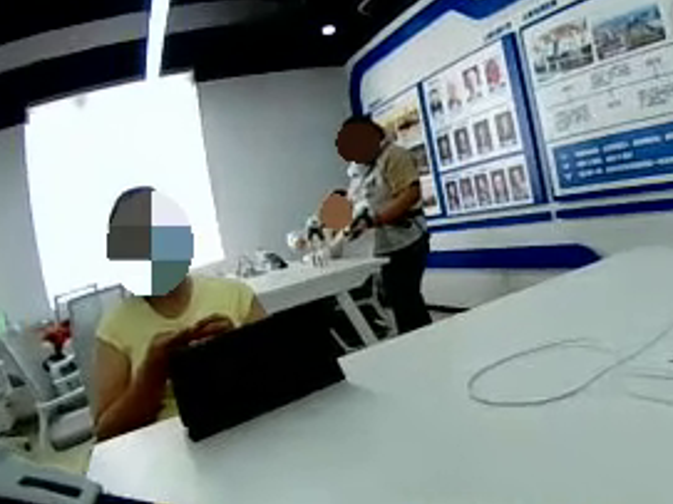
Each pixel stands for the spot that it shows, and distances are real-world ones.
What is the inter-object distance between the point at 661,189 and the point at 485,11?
166.0cm

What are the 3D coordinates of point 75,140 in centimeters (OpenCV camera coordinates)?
(-238.0, -94.7, 414.2)

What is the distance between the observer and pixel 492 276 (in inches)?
143.06

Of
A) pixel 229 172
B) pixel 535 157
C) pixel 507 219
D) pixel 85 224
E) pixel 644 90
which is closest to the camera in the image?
pixel 644 90

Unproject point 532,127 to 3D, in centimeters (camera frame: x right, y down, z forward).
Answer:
(113.3, -75.4, 288.4)

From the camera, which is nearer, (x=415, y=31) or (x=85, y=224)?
(x=415, y=31)

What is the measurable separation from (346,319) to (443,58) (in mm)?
2181

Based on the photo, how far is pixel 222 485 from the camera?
46.5 centimetres

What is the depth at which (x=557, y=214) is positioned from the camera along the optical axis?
113.04 inches

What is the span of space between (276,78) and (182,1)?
4.547 feet

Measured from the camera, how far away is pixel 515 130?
3.027 meters

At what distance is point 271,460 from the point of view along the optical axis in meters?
0.494

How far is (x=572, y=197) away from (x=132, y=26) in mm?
3531

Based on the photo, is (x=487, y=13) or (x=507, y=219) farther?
(x=507, y=219)

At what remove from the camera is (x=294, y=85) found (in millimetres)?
4913

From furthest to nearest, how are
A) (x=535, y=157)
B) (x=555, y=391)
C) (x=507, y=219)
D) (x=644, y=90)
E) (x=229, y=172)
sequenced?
(x=229, y=172) → (x=507, y=219) → (x=535, y=157) → (x=644, y=90) → (x=555, y=391)

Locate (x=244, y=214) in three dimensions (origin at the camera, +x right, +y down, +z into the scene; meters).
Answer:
(-0.850, -0.332, 4.718)

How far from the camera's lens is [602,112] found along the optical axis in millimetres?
2365

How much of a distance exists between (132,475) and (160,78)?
4302 mm

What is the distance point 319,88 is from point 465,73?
1.990m

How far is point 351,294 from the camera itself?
7.885 ft

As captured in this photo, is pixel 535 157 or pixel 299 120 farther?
pixel 299 120

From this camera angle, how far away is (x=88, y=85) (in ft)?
13.715
